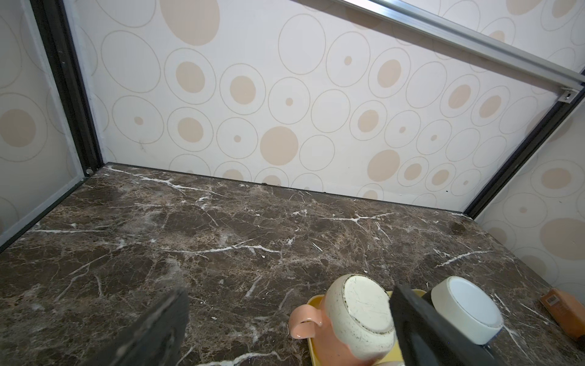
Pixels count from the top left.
Prompt: Which way, and how far, should the hand shift sideways to be centered on the peach mug?
Response: 2.6 in to the right.

Prompt: Is the handle right of the gripper or left of it?
Response: Right.

Prompt: How far is the peach mug from where the picture was taken?
Response: 8.7 in.

Prompt: how far forward along the gripper's pointing direction is the handle relative to the finger tips
Response: 3.7 in.

